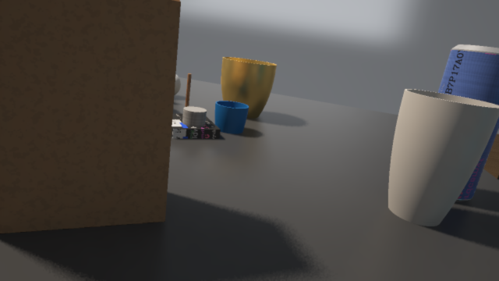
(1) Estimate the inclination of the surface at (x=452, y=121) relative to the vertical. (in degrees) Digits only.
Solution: 2
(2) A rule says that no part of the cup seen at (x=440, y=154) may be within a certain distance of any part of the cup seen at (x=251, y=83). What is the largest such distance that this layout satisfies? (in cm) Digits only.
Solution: 23.7
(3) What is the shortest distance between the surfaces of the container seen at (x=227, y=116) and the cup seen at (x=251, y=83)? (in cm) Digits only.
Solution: 4.3
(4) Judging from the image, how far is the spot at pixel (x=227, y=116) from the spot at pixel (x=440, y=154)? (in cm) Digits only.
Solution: 23.7
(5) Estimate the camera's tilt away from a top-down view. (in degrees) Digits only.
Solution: 73
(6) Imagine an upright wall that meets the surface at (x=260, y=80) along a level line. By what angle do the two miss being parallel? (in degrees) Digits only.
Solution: 3
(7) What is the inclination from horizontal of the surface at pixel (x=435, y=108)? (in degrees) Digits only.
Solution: 89
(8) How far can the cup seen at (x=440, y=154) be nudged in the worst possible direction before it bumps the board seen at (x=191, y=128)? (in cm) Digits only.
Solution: 18.6
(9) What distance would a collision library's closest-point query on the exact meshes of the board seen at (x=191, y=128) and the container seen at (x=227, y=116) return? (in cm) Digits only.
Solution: 0.6
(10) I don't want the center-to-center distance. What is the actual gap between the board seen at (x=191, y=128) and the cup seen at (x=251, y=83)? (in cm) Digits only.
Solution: 6.5
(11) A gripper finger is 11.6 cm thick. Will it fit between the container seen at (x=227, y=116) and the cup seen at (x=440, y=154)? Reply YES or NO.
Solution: YES
